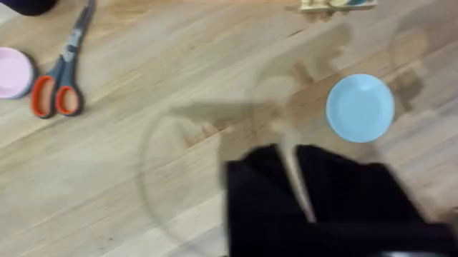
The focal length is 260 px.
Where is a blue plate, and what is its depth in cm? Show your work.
Position in the image: (361, 107)
Opposite edges: (325, 108), (394, 108)
Span in pixels = 394 - 325 = 69 px
Actual span ≈ 11.7 cm
Distance = focal length × actual span / span in pixels = 260 × 11.7 / 69 = 44.1 cm
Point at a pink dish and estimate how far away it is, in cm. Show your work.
Position in the image: (14, 73)
Opposite edges: (17, 50), (17, 98)
Span in pixels = 98 - 50 = 48 px
Actual span ≈ 7.5 cm
Distance = focal length × actual span / span in pixels = 260 × 7.5 / 48 = 40.6 cm
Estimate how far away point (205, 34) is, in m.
0.434
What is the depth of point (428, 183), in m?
0.446
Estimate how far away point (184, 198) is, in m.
0.429
